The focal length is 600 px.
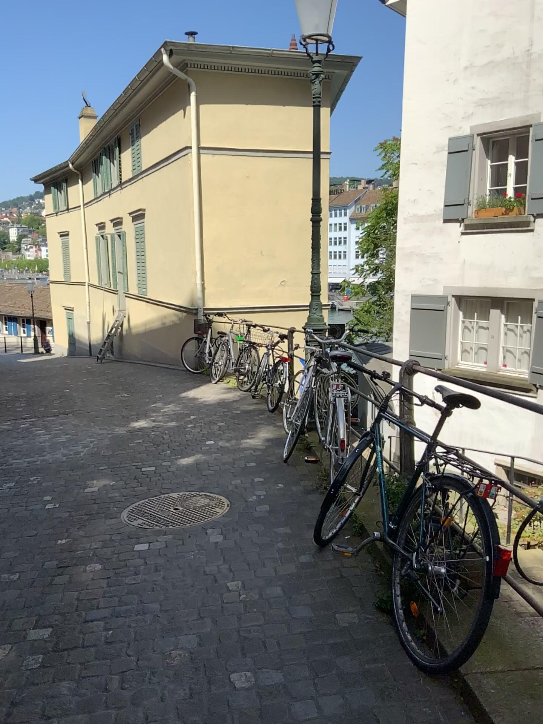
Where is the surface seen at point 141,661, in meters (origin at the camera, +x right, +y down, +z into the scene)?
(-0.51, 1.16, 2.33)

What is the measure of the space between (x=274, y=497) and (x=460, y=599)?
1798mm

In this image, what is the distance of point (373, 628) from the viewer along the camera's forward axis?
2.48 metres

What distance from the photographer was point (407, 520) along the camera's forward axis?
2572mm

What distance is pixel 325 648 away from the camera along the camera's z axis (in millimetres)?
2363

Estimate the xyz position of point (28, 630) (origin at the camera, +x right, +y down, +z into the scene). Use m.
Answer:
(-1.05, 1.17, 2.60)

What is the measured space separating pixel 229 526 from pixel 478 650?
175cm

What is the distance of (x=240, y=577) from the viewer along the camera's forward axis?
117 inches

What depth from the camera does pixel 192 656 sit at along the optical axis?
2.35 meters

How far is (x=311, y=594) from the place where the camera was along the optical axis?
2.78m

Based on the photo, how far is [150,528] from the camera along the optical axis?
12.0 feet

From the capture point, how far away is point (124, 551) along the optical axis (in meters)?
3.35

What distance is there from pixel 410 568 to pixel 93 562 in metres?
1.71

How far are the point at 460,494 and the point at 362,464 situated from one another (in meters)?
1.19

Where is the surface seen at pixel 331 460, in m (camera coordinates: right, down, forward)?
(0.42, 0.73, 4.37)

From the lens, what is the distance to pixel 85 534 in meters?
3.63
